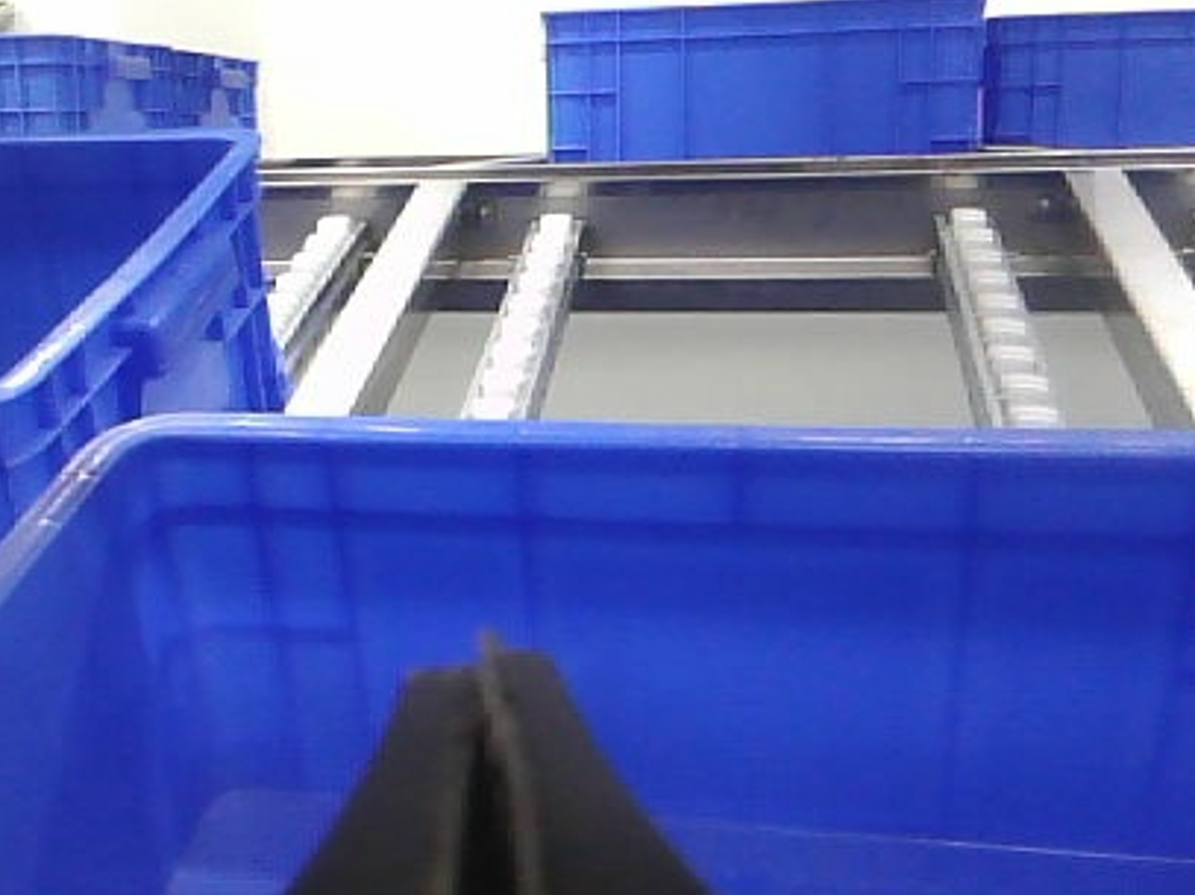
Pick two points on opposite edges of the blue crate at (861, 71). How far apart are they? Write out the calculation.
Actual size ≈ 42.2 cm
Edge pixels: (551, 84), (983, 72)
Size in pixels = sqrt((983 - 551)^2 + (84 - 72)^2) = 432 px
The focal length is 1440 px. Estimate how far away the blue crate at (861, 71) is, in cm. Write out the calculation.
Distance from the camera = focal length * actual size / size in pixels = 1440 * 42.2 / 432 = 140.7 cm
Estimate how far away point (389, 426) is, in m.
0.477
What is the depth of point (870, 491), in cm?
44.7
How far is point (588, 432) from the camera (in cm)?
46.4
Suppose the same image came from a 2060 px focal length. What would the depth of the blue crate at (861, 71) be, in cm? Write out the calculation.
Distance from the camera = focal length * actual size / size in pixels = 2060 * 42.2 / 432 = 201.2 cm
